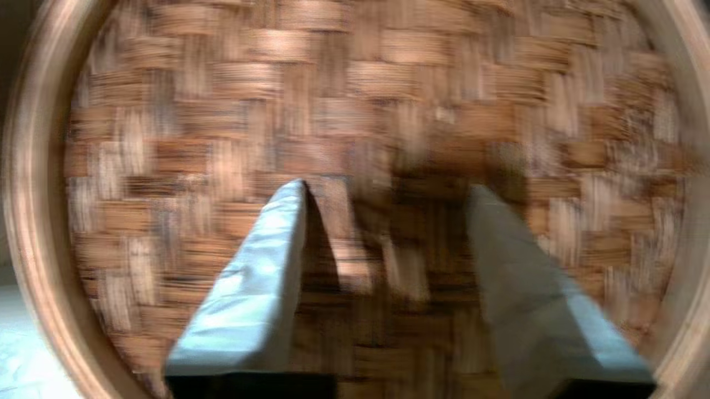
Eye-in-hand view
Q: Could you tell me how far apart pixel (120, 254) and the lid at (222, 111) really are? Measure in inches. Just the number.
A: 3.0
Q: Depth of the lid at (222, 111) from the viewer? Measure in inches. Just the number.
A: 5.6
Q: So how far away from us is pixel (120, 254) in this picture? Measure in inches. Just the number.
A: 5.9
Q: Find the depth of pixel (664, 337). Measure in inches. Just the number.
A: 5.6
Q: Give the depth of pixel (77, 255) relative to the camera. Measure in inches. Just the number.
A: 5.9
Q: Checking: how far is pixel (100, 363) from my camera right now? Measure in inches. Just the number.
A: 5.7
